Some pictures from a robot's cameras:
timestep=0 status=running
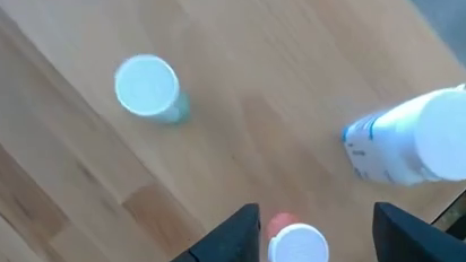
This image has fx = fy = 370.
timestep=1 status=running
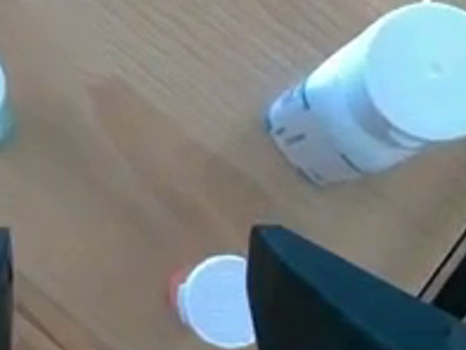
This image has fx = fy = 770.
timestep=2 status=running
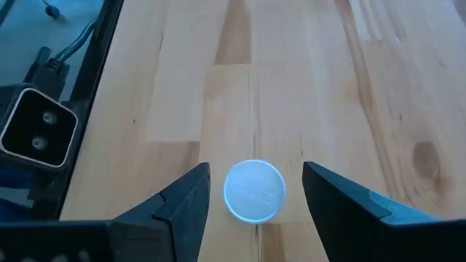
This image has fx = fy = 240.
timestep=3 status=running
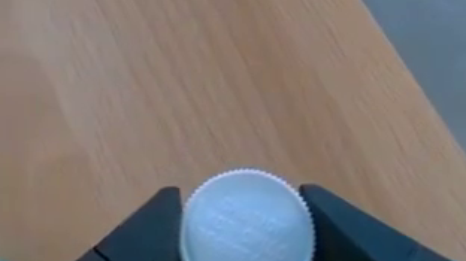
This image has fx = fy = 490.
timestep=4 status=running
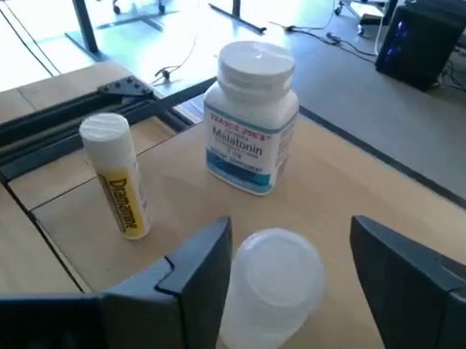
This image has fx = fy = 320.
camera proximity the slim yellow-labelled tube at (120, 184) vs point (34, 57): The slim yellow-labelled tube at (120, 184)
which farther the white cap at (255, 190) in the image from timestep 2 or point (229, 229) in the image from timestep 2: Point (229, 229) in the image from timestep 2
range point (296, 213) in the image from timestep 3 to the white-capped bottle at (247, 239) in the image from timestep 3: 1 cm
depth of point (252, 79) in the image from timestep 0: 23 cm
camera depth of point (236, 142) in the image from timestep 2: 17 cm
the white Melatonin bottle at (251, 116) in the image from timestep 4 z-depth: 16 cm
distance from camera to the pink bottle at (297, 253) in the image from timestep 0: 16 cm
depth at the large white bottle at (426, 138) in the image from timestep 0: 14 cm
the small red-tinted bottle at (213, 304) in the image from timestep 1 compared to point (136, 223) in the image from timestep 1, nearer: The small red-tinted bottle at (213, 304) in the image from timestep 1
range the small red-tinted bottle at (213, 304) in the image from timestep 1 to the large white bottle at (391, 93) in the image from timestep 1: 8 cm
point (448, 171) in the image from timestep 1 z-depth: 31 cm
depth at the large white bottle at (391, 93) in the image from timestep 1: 22 cm
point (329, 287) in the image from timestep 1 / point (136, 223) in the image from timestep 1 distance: 20 cm
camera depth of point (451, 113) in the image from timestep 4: 199 cm
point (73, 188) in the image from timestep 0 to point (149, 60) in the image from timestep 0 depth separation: 20 cm
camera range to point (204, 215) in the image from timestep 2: 9 cm
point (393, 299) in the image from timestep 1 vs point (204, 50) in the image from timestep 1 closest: Point (393, 299) in the image from timestep 1
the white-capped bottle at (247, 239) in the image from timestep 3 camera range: 9 cm
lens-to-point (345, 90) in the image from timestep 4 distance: 210 cm
